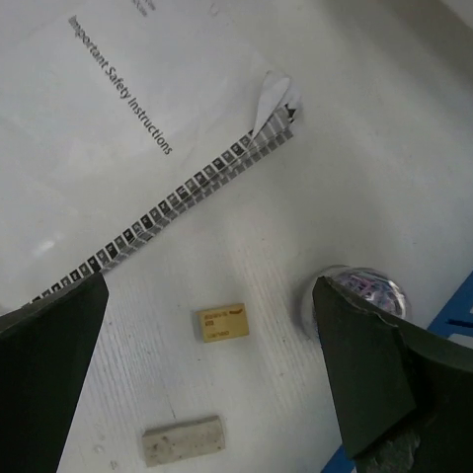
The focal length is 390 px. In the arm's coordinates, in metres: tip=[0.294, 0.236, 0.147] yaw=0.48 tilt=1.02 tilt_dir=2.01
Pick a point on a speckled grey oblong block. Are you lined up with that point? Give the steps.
Speckled grey oblong block: pixel (178, 442)
Spot straight below the gripper: (203, 288)
Gap right in the image ≈ -0.016 m
Gap up in the image ≈ -0.104 m
Image right, in the arm's axes = (cos(yaw), sin(yaw)) = (cos(0.48), sin(0.48)) = (0.887, 0.462)
Image up, in the arm's axes = (-sin(yaw), cos(yaw)) = (-0.462, 0.887)
Move = gap right × image right + gap up × image up = -0.016 × (0.887, 0.462) + (-0.104) × (-0.462, 0.887) = (0.034, -0.100) m
Target = tip + move = (0.294, 0.236) + (0.034, -0.100) = (0.328, 0.136) m
Distance to move = √(0.034² + (-0.100)²) = 0.106 m
Lined up (within 0.02 m)? 0.106 ≥ 0.02, so no
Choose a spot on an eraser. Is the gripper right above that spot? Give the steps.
Eraser: pixel (226, 322)
Spot straight below the gripper: (203, 288)
Gap right in the image ≈ 0.016 m
Gap up in the image ≈ -0.024 m
Image right, in the arm's axes = (cos(yaw), sin(yaw)) = (cos(0.48), sin(0.48)) = (0.887, 0.462)
Image up, in the arm's axes = (-sin(yaw), cos(yaw)) = (-0.462, 0.887)
Move = gap right × image right + gap up × image up = 0.016 × (0.887, 0.462) + (-0.024) × (-0.462, 0.887) = (0.025, -0.014) m
Target = tip + move = (0.294, 0.236) + (0.025, -0.014) = (0.319, 0.222) m
Distance to move = √(0.025² + (-0.014)²) = 0.029 m
Lined up (within 0.02 m)? 0.029 ≥ 0.02, so no
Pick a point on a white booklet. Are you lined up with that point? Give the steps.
White booklet: pixel (61, 154)
Spot straight below the gripper: (203, 288)
Gap right in the image ≈ -0.104 m
Gap up in the image ≈ 0.094 m
Image right, in the arm's axes = (cos(yaw), sin(yaw)) = (cos(0.48), sin(0.48)) = (0.887, 0.462)
Image up, in the arm's axes = (-sin(yaw), cos(yaw)) = (-0.462, 0.887)
Move = gap right × image right + gap up × image up = -0.104 × (0.887, 0.462) + 0.094 × (-0.462, 0.887) = (-0.136, 0.035) m
Target = tip + move = (0.294, 0.236) + (-0.136, 0.035) = (0.158, 0.271) m
Distance to move = √((-0.136)² + 0.035²) = 0.140 m
Lined up (within 0.02 m)? 0.140 ≥ 0.02, so no
